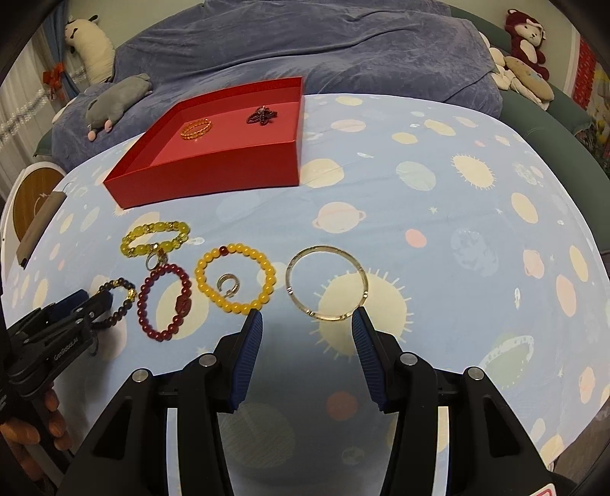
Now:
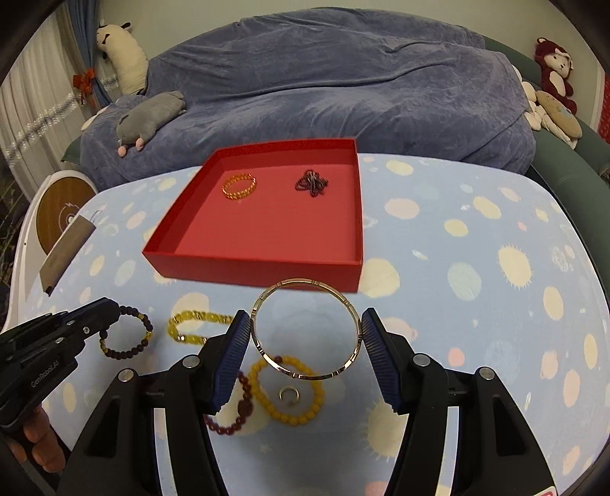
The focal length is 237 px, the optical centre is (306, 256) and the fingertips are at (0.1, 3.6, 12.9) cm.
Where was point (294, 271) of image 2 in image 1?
[234, 162]
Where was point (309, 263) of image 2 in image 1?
[245, 148]
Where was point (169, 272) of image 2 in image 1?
[127, 200]
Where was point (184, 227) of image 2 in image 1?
[144, 164]
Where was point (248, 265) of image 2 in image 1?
[192, 165]
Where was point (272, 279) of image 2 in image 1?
[216, 180]
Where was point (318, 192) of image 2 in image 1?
[267, 121]
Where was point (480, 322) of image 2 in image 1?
[439, 210]
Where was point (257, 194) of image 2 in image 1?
[212, 132]
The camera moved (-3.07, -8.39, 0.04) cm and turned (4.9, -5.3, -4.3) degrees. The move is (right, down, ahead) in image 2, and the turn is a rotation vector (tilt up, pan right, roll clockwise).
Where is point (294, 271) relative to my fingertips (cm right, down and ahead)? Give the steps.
Same point in image 1: (234, 162)
Lens distortion: too large to triangulate
Depth by eye ~ 20.5 cm
Right of the camera = (x - centre x) * depth / focal length = (294 - 306) * 20.5 / 237 = -1.0 cm
Down from the camera = (y - centre y) * depth / focal length = (271 - 256) * 20.5 / 237 = 1.3 cm
From the fingertips = (right, down, depth) - fingertips = (-1.0, 1.3, 20.5) - (0.1, 3.6, 12.9) = (-1.1, -2.3, 7.6) cm
Between the fingers? no
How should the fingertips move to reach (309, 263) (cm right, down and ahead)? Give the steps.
Same point in image 1: (245, 148)
Lens distortion: too large to triangulate
Depth by eye ~ 19.3 cm
Right of the camera = (x - centre x) * depth / focal length = (309 - 306) * 19.3 / 237 = 0.2 cm
Down from the camera = (y - centre y) * depth / focal length = (263 - 256) * 19.3 / 237 = 0.6 cm
From the fingertips = (right, down, depth) - fingertips = (0.2, 0.6, 19.3) - (0.1, 3.6, 12.9) = (0.1, -3.0, 6.4) cm
Between the fingers? no
